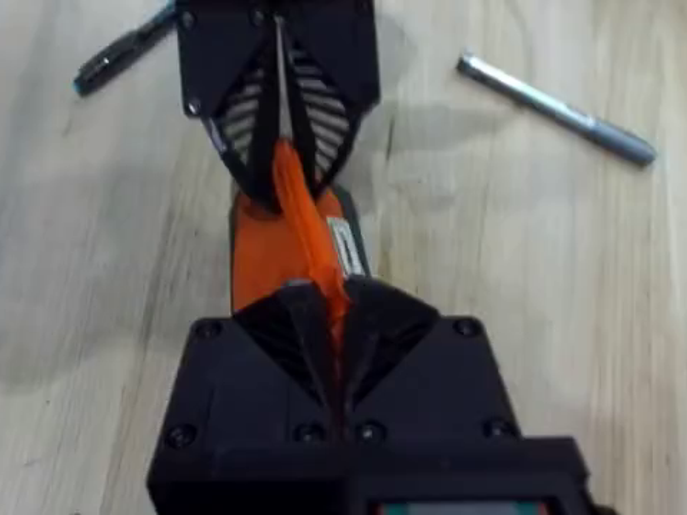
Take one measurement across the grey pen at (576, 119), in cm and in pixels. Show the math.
Actual size ~ 13.9 cm
Endpoints: (460, 62), (653, 158)
Apparent size = sqrt((653 - 460)**2 + (158 - 62)**2) = 216 px
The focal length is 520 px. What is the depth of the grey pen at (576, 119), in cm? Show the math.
Distance = focal length * actual size / apparent size = 520 * 13.9 / 216 = 33.5 cm
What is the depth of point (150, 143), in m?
0.34
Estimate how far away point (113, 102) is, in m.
0.35
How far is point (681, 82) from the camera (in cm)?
36.2
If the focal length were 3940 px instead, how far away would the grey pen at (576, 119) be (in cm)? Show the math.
Distance = focal length * actual size / apparent size = 3940 * 13.9 / 216 = 253.5 cm
